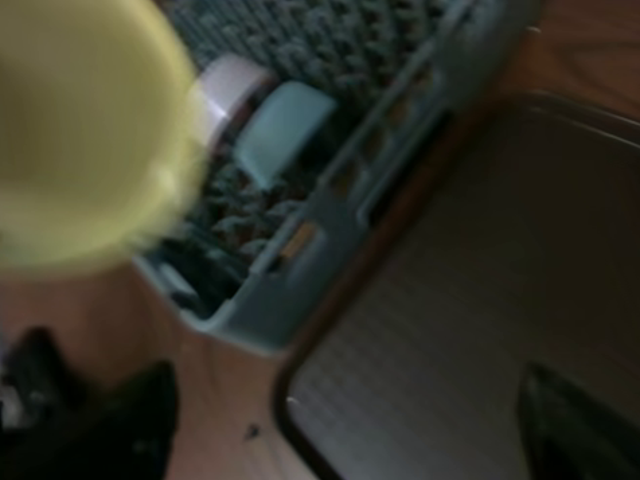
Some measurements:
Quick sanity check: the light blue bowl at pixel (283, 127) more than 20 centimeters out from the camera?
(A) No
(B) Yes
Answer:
B
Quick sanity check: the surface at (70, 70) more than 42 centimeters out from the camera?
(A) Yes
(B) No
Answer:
B
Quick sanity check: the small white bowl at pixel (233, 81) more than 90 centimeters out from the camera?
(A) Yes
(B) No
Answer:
B
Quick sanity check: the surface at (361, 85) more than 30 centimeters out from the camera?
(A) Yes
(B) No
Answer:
A
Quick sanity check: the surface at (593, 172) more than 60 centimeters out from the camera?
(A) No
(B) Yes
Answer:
A
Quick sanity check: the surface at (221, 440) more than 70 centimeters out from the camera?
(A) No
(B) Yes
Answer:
A
